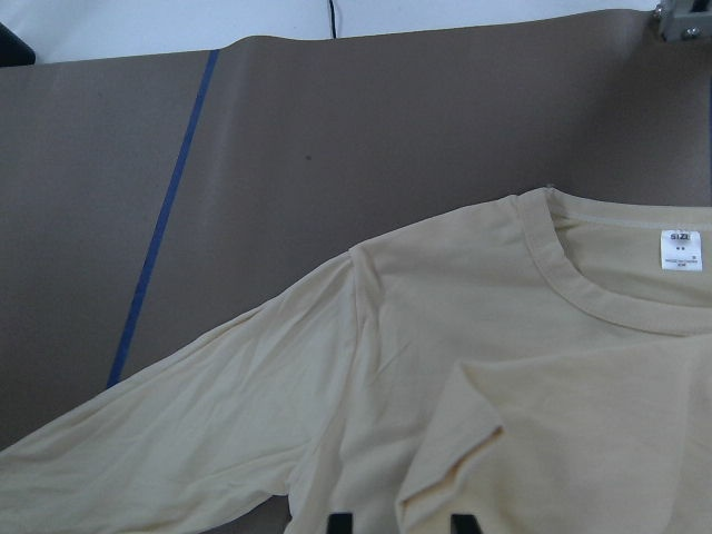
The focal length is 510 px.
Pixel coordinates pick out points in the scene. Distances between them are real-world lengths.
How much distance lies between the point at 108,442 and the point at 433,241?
272 mm

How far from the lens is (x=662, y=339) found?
289 millimetres

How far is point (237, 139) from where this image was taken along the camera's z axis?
43.5 centimetres

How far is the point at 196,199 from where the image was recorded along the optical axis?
425 millimetres

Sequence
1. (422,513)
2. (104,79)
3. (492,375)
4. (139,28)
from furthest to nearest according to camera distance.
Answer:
(139,28) → (104,79) → (492,375) → (422,513)

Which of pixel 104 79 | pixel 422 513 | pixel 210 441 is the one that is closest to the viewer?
pixel 422 513

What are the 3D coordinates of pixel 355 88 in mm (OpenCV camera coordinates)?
(-2, -144, 417)

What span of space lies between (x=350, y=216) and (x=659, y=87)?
0.736 feet

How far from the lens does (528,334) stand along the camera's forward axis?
31.1 cm

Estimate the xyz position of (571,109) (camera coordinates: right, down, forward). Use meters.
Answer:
(0.147, -0.107, 0.354)

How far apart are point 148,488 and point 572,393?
0.280 metres

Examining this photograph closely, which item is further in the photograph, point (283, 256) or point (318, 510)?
point (283, 256)

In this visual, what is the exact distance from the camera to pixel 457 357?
0.319 m

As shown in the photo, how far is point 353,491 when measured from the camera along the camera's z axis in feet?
1.015

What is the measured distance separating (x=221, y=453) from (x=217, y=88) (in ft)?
1.021

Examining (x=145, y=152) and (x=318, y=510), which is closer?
(x=318, y=510)

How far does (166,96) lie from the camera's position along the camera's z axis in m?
0.479

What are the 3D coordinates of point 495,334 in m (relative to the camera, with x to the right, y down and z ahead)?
(0.085, 0.043, 0.317)

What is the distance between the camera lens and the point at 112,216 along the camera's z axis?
446 mm

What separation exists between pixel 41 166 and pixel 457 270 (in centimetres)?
41.6

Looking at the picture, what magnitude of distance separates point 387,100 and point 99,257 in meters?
0.273

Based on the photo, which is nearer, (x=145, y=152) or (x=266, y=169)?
(x=266, y=169)

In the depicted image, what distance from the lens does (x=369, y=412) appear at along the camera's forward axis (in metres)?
0.322
